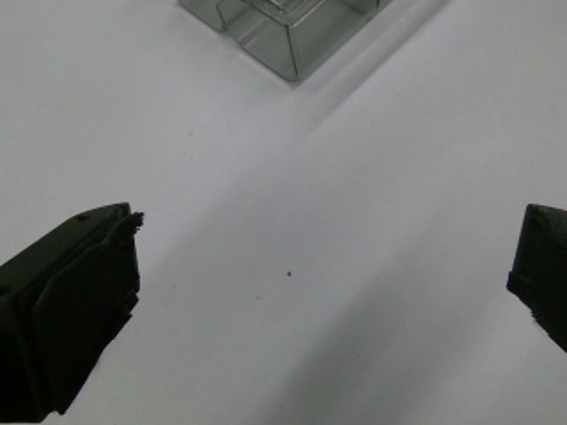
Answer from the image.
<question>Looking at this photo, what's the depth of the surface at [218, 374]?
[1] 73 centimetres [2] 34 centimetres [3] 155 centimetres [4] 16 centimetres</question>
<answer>4</answer>
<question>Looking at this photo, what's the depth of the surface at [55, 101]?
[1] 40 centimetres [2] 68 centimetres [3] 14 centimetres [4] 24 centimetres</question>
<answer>4</answer>
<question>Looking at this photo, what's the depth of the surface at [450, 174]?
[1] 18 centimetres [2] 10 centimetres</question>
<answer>1</answer>
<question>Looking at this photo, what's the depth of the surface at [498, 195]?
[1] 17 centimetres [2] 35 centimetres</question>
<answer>1</answer>
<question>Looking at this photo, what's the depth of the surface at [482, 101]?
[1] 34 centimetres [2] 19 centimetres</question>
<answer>2</answer>
